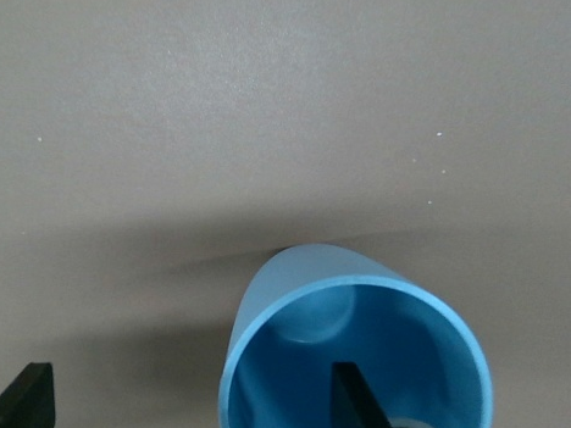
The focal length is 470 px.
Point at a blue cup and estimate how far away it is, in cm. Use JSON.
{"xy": [321, 305], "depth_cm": 23.3}
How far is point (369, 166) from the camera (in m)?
0.228
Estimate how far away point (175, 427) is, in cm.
24.7
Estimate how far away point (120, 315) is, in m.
0.240
